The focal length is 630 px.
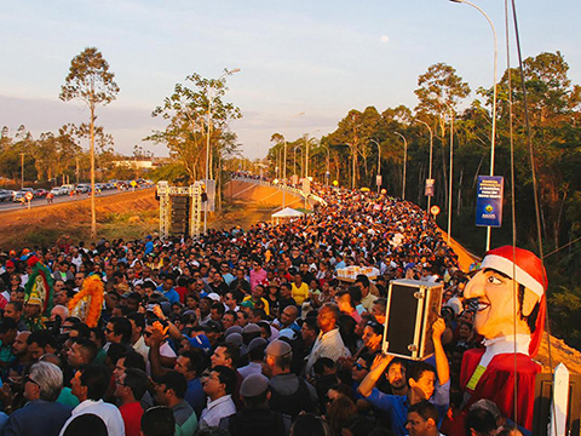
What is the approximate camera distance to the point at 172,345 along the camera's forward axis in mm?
6226

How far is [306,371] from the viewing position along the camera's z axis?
20.3ft

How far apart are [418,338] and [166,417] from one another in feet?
5.91

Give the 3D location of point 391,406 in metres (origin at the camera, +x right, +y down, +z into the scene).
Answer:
(0.76, 1.42, 4.78)

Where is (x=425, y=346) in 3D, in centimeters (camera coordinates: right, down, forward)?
(94, 90, 445)

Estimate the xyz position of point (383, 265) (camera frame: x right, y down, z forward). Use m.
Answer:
(2.39, 1.24, 16.49)

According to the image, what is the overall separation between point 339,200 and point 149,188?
30.9 m

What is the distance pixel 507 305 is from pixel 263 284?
612cm

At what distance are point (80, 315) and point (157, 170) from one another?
67450mm

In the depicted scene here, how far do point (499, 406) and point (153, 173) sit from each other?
74.8 meters

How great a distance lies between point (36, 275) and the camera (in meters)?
8.27

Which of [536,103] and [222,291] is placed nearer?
[222,291]

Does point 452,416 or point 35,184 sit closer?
point 452,416

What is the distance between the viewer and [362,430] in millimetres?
4122

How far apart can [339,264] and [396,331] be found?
11064mm

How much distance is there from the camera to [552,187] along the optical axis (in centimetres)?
3333

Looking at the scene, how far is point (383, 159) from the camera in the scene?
76851 mm

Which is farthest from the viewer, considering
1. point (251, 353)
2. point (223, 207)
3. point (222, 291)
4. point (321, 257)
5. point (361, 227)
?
point (223, 207)

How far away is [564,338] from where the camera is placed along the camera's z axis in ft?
63.2

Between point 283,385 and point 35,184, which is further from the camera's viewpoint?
point 35,184

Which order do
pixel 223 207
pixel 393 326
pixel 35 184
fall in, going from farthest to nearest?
pixel 35 184, pixel 223 207, pixel 393 326

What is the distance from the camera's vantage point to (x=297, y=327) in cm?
770

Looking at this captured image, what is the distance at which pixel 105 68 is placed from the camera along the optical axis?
37.0 metres
